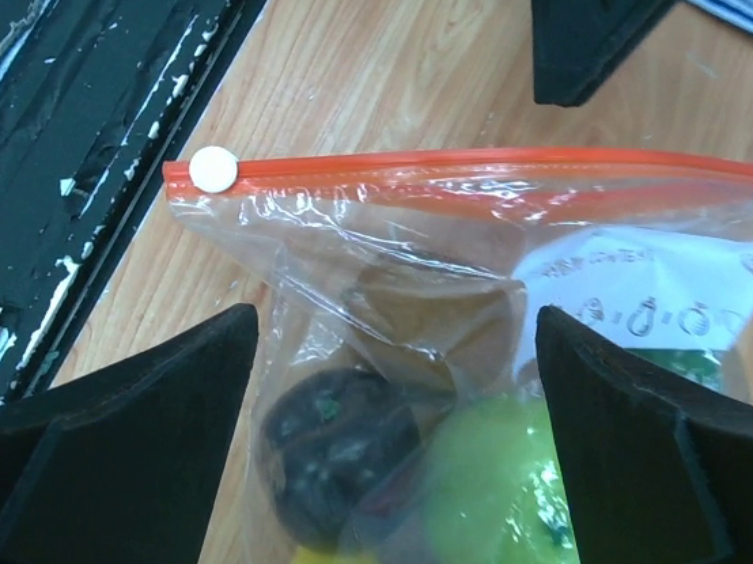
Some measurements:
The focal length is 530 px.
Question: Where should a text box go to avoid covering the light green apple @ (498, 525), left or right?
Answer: left

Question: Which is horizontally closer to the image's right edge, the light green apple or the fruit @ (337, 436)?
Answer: the light green apple

